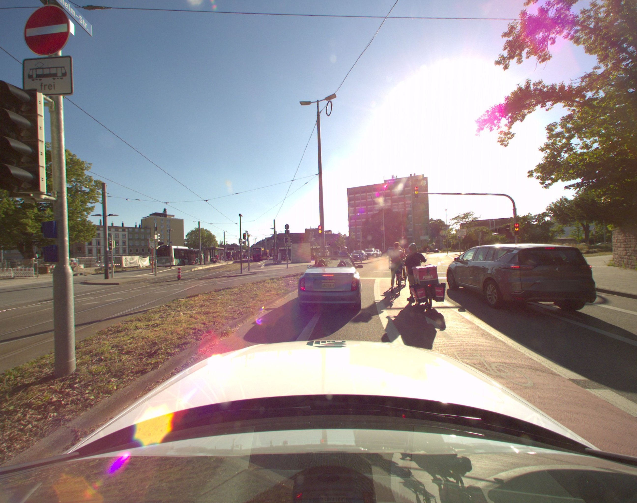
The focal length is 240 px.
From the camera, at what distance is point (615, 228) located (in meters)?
14.7

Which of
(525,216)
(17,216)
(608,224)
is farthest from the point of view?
(525,216)

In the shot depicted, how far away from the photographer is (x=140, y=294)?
10.6m

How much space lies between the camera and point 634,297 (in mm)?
7143

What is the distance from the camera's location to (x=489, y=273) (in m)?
6.25

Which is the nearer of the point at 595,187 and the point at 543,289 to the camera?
the point at 543,289

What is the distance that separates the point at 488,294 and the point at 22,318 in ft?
42.2

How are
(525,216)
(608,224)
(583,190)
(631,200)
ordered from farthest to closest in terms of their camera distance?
(525,216) → (608,224) → (583,190) → (631,200)

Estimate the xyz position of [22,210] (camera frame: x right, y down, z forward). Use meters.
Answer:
(-43.11, -5.58, 34.20)

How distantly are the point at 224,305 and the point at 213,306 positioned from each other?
0.92 feet

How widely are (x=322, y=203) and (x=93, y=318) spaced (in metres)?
13.0

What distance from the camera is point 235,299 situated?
23.6 feet

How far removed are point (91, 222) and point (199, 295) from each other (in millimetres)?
49501

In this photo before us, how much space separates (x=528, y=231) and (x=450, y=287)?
296 feet

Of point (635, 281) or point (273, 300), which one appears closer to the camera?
point (273, 300)

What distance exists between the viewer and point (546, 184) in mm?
11349

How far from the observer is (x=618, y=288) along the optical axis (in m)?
8.00

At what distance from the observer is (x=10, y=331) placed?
539 centimetres

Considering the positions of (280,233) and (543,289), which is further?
(280,233)

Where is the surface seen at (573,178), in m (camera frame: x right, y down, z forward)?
(13.89, -3.94, 13.21)

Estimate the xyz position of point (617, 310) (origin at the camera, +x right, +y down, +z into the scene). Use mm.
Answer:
(7056, 1428, 5701)

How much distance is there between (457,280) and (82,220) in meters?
57.5

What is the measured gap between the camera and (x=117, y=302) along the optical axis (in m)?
8.53
